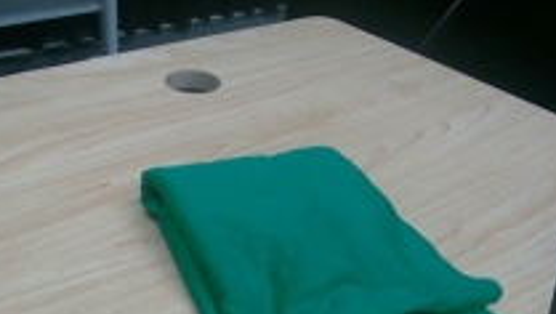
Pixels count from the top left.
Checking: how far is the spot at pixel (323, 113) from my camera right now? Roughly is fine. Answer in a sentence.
The spot at pixel (323, 113) sits 50 cm from the camera.
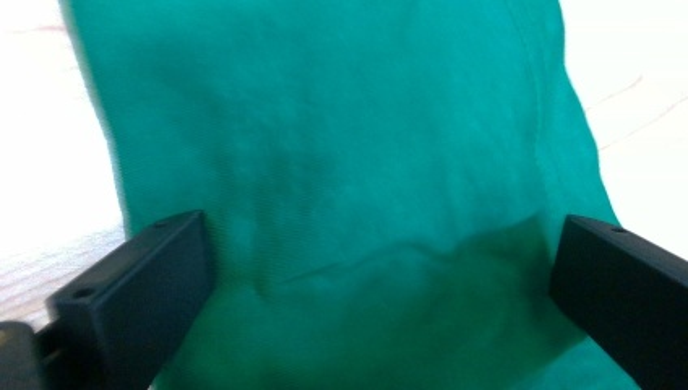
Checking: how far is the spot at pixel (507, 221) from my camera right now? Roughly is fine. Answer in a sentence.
The spot at pixel (507, 221) sits 9 cm from the camera.
